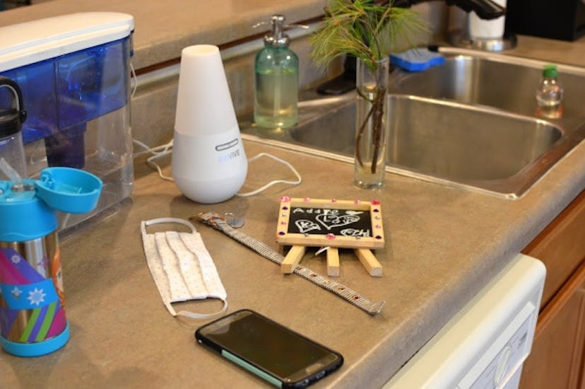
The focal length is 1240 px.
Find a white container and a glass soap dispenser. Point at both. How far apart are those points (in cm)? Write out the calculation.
White container: pixel (205, 131), depth: about 161.1 cm
Glass soap dispenser: pixel (276, 78), depth: about 192.4 cm
Difference in the image plane: about 13.1 cm
Depth difference = 192.4 - 161.1 = 31.3 cm
Total distance = sqrt(difference in the image plane^2 + depth difference^2) = sqrt(13.1^2 + 31.3^2) = 33.9 cm
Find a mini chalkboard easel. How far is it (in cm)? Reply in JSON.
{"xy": [330, 231], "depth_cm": 155.1}
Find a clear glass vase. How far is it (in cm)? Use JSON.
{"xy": [370, 124], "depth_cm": 169.8}
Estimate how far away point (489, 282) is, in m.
1.578
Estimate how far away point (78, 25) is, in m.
1.542
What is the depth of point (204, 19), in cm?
195.1
